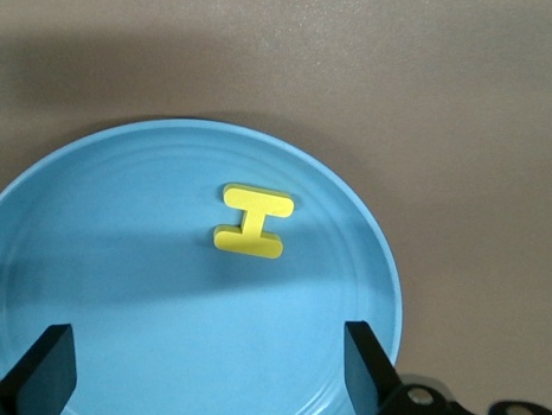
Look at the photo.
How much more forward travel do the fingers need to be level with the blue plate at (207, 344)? ~0.055 m.
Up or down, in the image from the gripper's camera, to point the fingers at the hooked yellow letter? Up.
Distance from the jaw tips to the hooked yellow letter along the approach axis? ~0.044 m.
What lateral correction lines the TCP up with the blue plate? Left: 0.005 m.
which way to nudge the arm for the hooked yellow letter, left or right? Right.
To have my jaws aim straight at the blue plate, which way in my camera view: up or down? Down.
